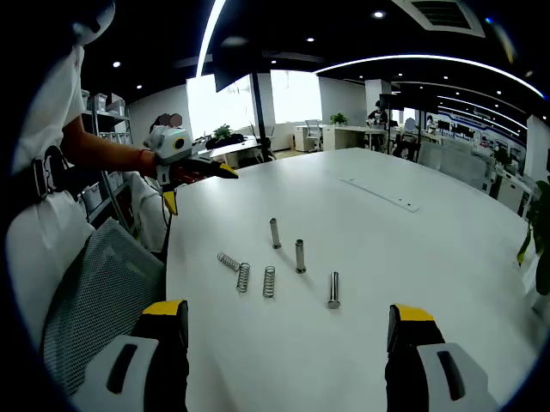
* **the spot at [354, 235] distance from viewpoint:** 34.3 cm
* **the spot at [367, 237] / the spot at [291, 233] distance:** 15.4 cm
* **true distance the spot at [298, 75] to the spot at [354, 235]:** 568.7 cm
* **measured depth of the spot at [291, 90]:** 425.3 cm
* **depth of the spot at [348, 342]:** 17.0 cm
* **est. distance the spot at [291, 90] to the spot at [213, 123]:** 239.5 cm
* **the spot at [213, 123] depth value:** 381.0 cm
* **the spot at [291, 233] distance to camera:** 37.1 cm
